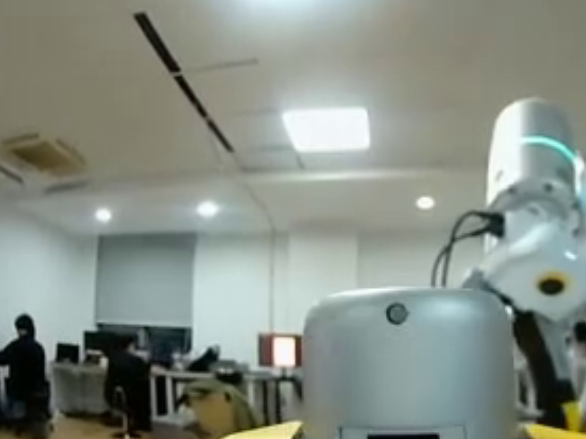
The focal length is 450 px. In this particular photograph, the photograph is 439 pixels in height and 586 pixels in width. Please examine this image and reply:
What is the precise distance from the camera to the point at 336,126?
3292 mm

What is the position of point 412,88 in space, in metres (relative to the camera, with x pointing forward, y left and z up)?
(2.776, -0.749, 0.868)

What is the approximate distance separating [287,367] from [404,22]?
355.8 cm

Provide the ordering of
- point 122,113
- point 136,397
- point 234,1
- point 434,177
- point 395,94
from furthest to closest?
point 136,397, point 434,177, point 122,113, point 395,94, point 234,1

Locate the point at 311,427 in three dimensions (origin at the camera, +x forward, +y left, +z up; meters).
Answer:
(0.091, -0.002, -0.045)

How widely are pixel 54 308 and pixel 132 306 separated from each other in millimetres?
1076

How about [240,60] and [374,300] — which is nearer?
[374,300]

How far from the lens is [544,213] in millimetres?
357

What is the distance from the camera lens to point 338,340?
0.09 m

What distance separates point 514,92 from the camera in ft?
8.70

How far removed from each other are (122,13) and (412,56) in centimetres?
169.0

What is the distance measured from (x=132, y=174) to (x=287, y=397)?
110.20 inches

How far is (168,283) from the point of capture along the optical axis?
5.37 meters

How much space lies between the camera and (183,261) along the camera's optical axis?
5.42 meters

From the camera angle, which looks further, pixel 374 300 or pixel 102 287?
pixel 102 287

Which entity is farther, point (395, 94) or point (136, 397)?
point (136, 397)

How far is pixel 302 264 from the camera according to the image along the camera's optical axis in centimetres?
505.5

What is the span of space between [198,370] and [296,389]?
3.783ft

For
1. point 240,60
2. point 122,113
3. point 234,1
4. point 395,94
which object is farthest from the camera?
point 122,113

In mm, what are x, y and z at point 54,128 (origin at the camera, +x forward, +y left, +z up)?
(3318, 2036, 738)

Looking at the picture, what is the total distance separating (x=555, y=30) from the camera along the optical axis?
6.618ft

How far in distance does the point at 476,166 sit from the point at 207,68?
2.53m

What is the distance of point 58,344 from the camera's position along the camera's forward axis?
4.98 meters
